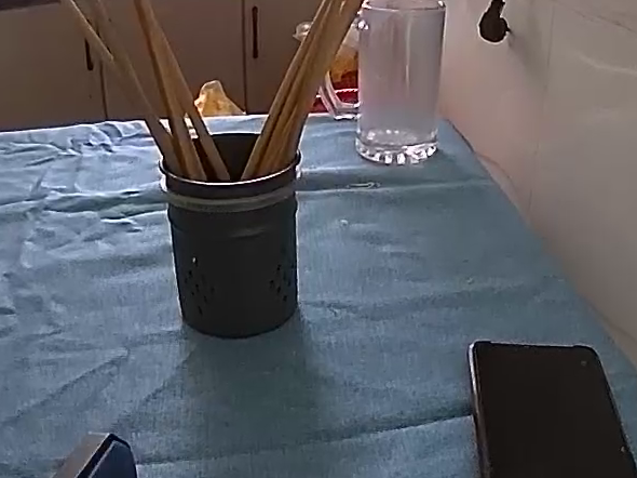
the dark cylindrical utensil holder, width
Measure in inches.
2.8
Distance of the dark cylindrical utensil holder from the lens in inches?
14.2
